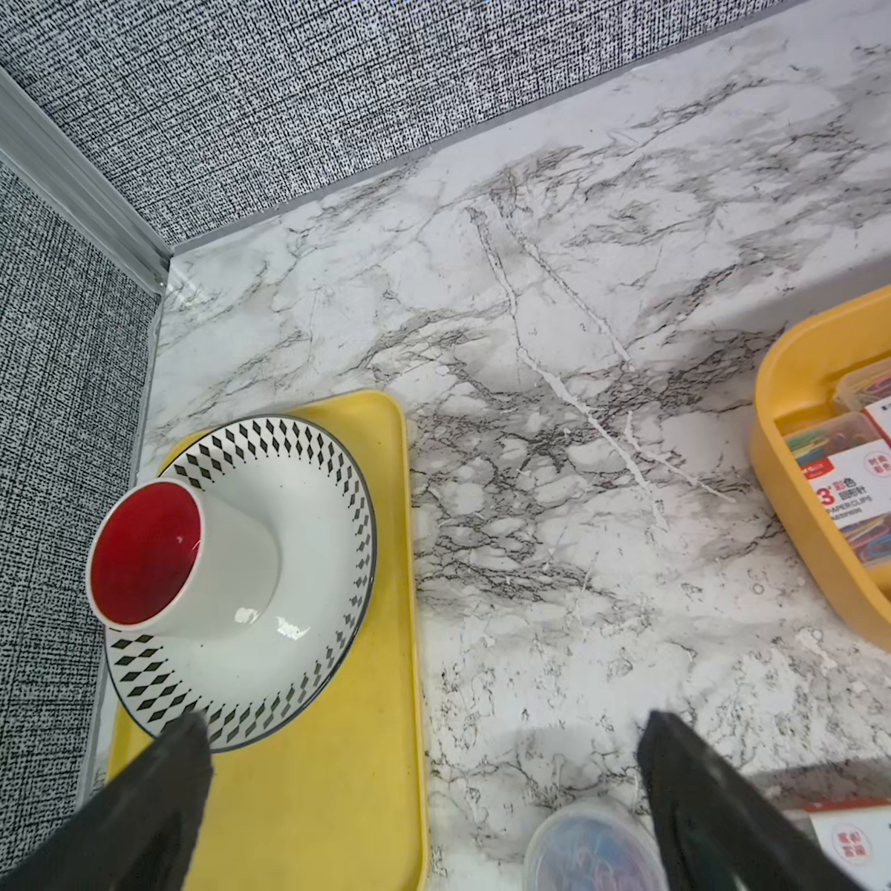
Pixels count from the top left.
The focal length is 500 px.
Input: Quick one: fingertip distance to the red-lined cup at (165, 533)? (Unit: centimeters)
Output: 27.6 cm
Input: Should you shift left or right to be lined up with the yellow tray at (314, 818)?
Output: left
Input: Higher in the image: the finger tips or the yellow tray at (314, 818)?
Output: the finger tips
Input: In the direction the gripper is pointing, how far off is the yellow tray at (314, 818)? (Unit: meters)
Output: 0.102 m
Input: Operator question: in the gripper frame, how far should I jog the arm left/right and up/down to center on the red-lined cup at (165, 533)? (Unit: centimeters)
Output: 16.1 cm left / 9.9 cm down
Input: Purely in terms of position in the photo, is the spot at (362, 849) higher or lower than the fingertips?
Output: lower
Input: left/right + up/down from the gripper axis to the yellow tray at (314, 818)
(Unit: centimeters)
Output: 5.8 cm left / 21.2 cm down
